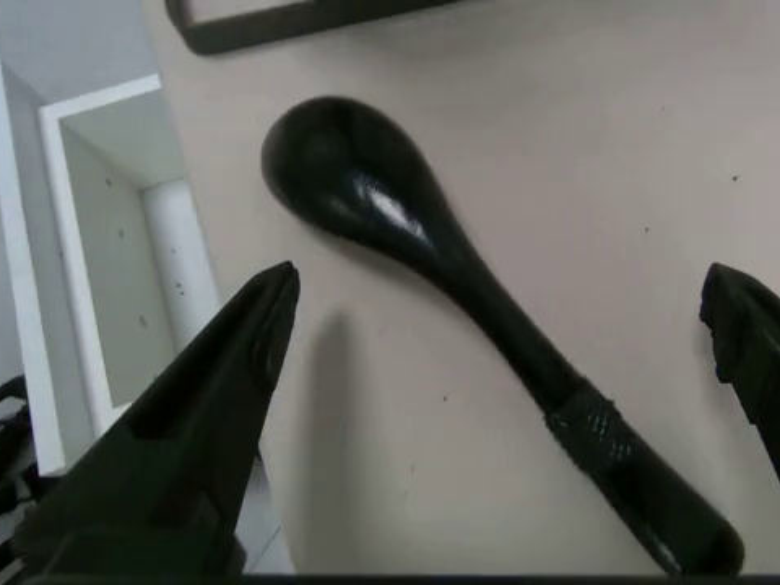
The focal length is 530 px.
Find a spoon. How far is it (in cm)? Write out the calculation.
Position in the image: (348, 177)
Edges: (286, 113), (743, 551)
Size in the image = √((743 - 286)² + (551 - 113)²) = 633 px
Actual size ≈ 15.8 cm
Distance = focal length × actual size / size in the image = 530 × 15.8 / 633 = 13.2 cm
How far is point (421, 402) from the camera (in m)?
0.14
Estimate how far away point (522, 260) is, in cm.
14.8
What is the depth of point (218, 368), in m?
0.09
